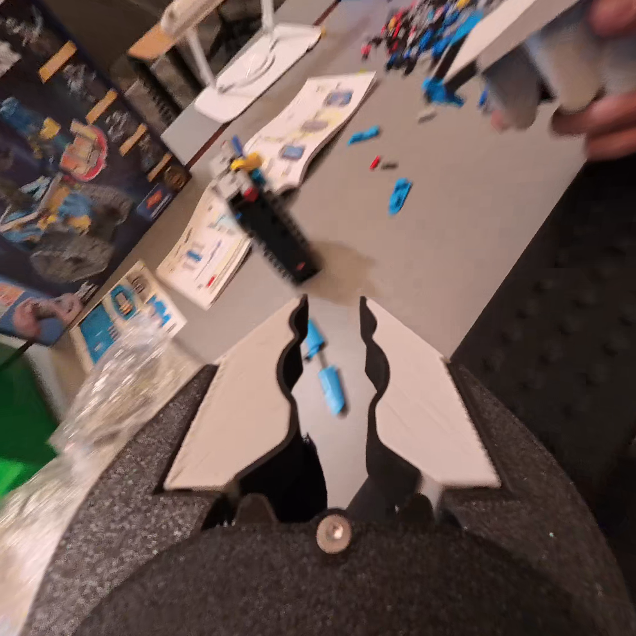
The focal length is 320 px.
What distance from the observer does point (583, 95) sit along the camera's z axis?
0.482 feet

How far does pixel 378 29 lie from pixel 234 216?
444 millimetres

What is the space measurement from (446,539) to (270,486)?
0.038 meters

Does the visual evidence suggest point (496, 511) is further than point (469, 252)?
No

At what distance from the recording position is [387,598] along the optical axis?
1.67 inches

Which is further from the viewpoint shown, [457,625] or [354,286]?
[354,286]

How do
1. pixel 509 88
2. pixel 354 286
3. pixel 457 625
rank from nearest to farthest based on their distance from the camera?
pixel 457 625
pixel 509 88
pixel 354 286

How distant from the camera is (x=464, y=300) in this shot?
0.775 feet

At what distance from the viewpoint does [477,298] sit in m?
0.233

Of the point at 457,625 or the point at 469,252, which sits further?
the point at 469,252

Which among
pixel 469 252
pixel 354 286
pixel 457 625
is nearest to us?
pixel 457 625

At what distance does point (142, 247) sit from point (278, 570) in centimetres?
51.3

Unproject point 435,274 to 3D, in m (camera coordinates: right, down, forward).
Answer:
(0.099, -0.036, 0.257)

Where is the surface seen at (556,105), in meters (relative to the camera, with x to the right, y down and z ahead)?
(0.219, -0.194, 0.281)

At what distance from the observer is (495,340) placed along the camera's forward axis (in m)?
0.196

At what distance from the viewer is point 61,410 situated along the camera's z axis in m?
0.389

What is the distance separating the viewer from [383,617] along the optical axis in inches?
1.60

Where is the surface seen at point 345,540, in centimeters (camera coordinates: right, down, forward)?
(0.5, 3.7, 5.0)

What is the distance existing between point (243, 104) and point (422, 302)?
48.7 cm

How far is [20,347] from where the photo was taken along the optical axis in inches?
19.38

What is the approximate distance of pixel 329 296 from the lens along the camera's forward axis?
295 mm

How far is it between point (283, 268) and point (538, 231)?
0.681 ft

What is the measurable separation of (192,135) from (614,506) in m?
0.698
